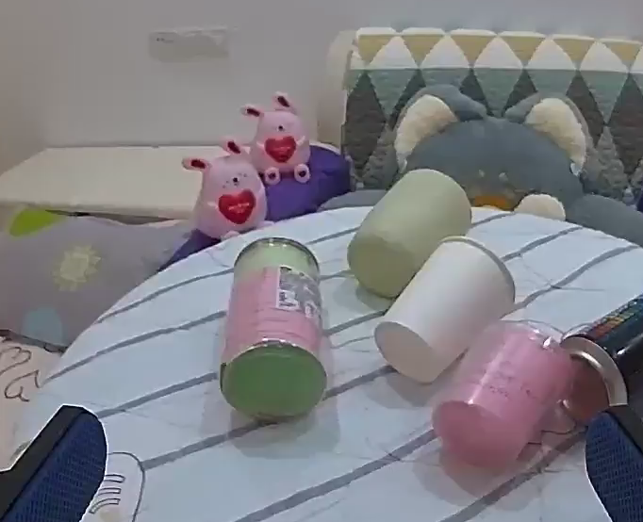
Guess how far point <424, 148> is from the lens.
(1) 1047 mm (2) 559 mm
1

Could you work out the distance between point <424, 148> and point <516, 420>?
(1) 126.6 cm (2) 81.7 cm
2

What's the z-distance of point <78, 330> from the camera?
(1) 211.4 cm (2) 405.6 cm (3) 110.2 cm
3

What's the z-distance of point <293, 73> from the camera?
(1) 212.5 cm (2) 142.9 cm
2

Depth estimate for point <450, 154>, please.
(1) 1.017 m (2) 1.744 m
1

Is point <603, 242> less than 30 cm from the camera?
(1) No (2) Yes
1

